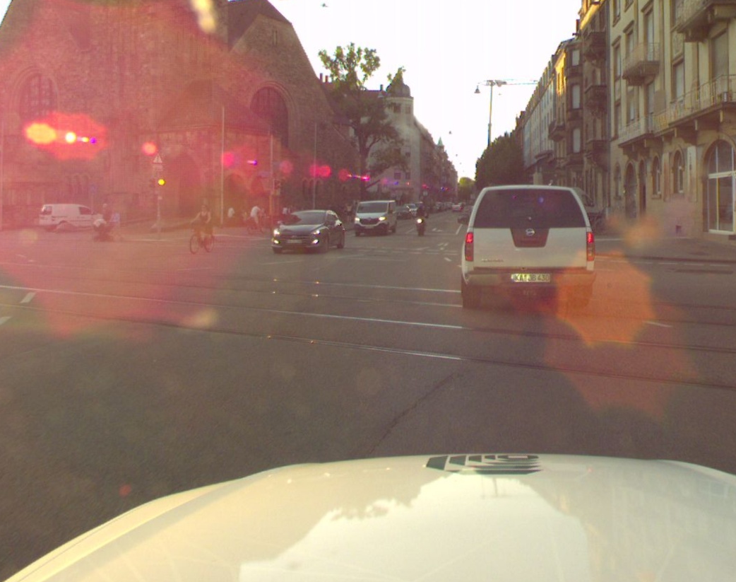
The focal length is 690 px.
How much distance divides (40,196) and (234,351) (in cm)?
5370

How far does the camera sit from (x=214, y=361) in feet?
24.0

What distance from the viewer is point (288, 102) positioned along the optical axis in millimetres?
64707

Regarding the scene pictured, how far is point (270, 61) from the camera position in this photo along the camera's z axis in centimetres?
6174

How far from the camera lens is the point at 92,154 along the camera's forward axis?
5403 centimetres

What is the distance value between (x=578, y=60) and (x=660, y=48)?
24288 millimetres

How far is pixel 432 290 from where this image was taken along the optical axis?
12.3 metres

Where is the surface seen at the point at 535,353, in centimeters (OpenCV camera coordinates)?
(175, 63, 702)

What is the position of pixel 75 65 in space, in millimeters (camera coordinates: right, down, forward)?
(-21794, -17107, 54249)

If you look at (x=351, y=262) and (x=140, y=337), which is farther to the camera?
(x=351, y=262)

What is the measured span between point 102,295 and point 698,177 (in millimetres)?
21629

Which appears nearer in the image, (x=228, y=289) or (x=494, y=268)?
(x=494, y=268)

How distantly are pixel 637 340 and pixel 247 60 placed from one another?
5719 centimetres

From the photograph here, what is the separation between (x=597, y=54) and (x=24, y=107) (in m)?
45.7

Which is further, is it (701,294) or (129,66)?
(129,66)

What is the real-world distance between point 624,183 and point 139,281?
101 ft

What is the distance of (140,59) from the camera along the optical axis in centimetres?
4999

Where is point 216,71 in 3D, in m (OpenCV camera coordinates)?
(-11.65, -17.06, 54.49)

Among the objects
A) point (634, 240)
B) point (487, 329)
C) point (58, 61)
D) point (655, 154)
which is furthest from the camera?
point (58, 61)

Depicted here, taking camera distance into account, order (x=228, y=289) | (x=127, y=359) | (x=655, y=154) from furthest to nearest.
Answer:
1. (x=655, y=154)
2. (x=228, y=289)
3. (x=127, y=359)

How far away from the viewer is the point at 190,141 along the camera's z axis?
159 ft

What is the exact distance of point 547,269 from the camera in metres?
8.70

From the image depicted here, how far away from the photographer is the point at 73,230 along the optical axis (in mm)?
46921
